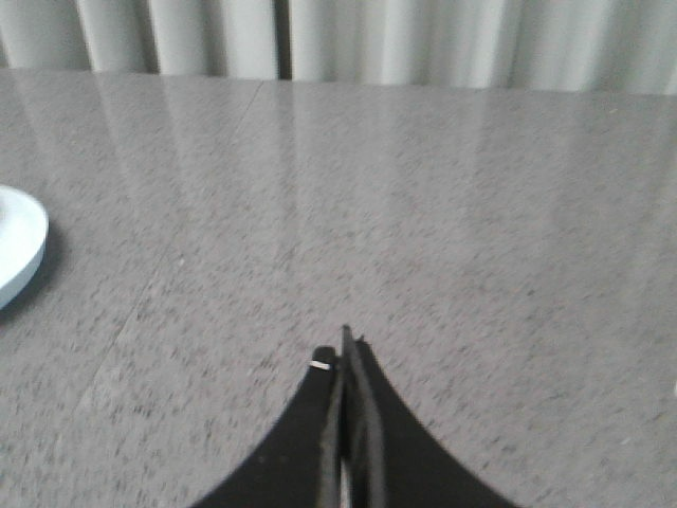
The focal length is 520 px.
1. What's the camera's distance to point (577, 51)? Tell me briefly.
65.7 centimeters or so.
2. Find the distance between point (189, 348) and the camera. Tell me briefly.
Looks like 27.7 centimeters.
3. In this picture, how far from the camera is point (501, 355)? Tell me briefly.
Maybe 28.0 centimeters.
4. Estimate the camera's range to point (31, 319). Tell me briefly.
The depth is 29.4 centimeters.
5. How far away does point (239, 333) sit from the point where this was shot? Tell me briefly.
Somewhere near 28.7 centimeters.
6. How far is point (501, 355) away from point (577, 51)? Tell me briefly.
Close to 52.6 centimeters.
